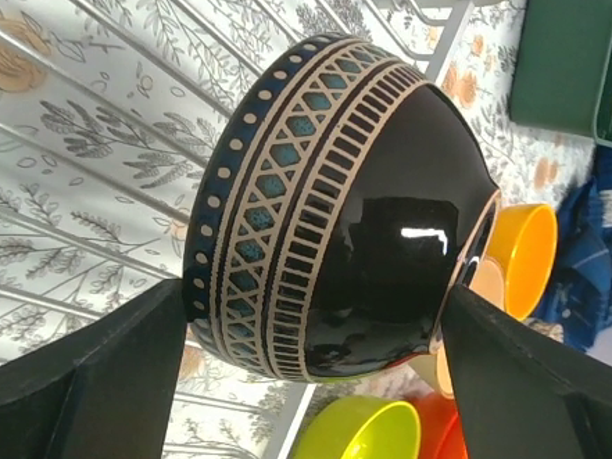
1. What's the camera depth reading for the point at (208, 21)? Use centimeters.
25.9
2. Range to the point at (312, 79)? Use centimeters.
13.0
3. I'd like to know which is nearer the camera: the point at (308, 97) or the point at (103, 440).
point at (103, 440)
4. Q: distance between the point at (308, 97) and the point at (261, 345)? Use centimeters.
6.2
